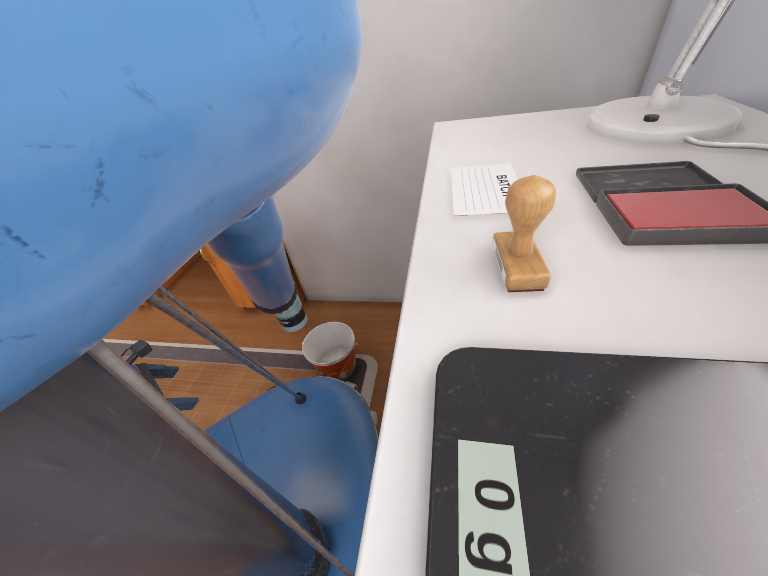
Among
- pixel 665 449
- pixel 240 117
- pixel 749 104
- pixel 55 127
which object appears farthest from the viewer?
pixel 749 104

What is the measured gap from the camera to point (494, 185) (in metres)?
0.362

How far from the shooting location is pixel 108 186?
8.3cm

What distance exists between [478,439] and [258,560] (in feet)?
1.178

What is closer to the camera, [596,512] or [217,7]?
[217,7]

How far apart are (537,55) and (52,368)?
0.964 meters

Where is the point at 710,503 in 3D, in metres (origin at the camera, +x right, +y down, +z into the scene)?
(0.122, 0.080, 0.115)

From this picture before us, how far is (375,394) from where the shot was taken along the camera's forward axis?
1.045 m

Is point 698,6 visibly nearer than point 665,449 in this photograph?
No

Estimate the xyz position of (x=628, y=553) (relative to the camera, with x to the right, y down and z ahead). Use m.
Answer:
(0.086, 0.093, 0.109)

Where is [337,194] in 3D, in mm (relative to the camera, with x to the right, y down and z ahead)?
(-158, -318, 1054)

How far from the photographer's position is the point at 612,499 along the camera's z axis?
0.120 meters

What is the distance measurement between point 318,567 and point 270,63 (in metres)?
0.652

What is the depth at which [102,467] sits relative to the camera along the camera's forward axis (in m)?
0.182

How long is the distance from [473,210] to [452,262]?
89mm

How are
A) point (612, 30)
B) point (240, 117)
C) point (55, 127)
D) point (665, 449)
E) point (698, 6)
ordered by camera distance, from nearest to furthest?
1. point (55, 127)
2. point (240, 117)
3. point (665, 449)
4. point (698, 6)
5. point (612, 30)

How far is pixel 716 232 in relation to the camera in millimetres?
235

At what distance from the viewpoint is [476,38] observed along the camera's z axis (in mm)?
722

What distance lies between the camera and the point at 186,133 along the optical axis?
0.310 feet

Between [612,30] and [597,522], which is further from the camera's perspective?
[612,30]

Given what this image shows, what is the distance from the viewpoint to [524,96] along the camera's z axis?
0.781 metres

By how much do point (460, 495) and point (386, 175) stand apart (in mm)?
960

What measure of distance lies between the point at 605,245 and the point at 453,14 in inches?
28.78
